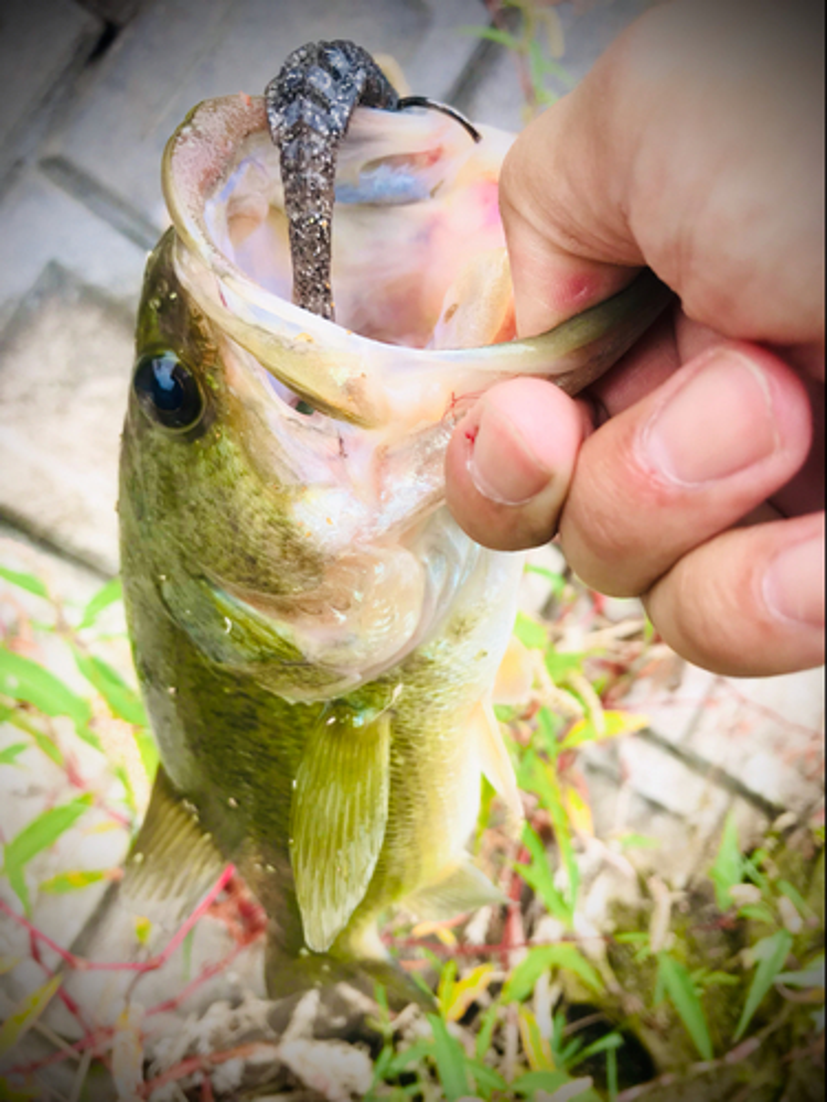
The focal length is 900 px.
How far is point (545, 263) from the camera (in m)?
0.132
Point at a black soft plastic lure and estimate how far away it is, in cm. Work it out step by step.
Pixel: (316, 142)
Opposite edges: (298, 305), (340, 40)
Span in the image = √((340 − 298)² + (305 − 40)²) = 268 px
Actual span ≈ 4.0 cm
Depth = focal length × actual span / span in the image = 900 × 4.0 / 268 = 13.4 cm
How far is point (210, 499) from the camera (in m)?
0.144
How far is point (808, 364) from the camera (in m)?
0.116
